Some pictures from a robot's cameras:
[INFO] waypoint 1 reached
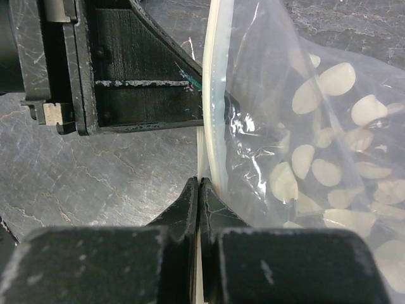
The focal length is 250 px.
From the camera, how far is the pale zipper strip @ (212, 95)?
~13.8 centimeters

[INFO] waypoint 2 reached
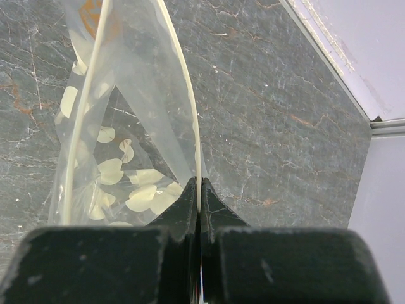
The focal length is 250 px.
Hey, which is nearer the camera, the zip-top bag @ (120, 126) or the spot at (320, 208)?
the zip-top bag @ (120, 126)

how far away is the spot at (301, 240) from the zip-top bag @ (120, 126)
~26.9 centimeters

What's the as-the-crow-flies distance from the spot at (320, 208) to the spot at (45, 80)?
~51.3 centimeters

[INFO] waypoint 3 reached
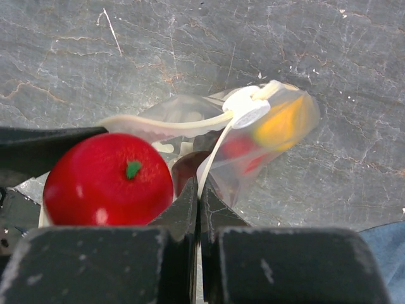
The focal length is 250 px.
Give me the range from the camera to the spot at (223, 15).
~33.3 centimeters

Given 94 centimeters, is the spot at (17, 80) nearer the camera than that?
yes

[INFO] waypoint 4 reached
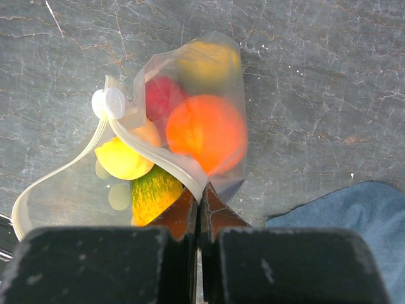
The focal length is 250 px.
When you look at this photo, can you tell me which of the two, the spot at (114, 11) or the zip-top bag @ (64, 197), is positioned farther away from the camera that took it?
the zip-top bag @ (64, 197)

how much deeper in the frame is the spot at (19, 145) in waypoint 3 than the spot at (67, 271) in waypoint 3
~10.6 centimeters

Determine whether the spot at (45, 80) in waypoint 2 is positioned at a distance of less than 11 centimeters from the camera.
no

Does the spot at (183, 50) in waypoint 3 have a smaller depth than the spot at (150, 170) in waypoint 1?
no

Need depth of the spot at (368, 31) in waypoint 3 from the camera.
~31.8 centimeters

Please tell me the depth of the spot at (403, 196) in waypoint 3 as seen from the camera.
~35.2 centimeters

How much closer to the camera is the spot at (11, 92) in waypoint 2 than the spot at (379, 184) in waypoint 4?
14.7 centimeters

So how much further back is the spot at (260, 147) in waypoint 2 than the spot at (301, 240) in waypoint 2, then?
~38.3 centimeters

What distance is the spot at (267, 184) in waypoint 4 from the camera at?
~38.5 centimeters

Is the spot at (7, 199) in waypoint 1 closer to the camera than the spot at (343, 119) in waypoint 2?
yes

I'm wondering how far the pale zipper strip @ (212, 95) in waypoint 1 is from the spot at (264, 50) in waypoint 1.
~20.7 centimeters

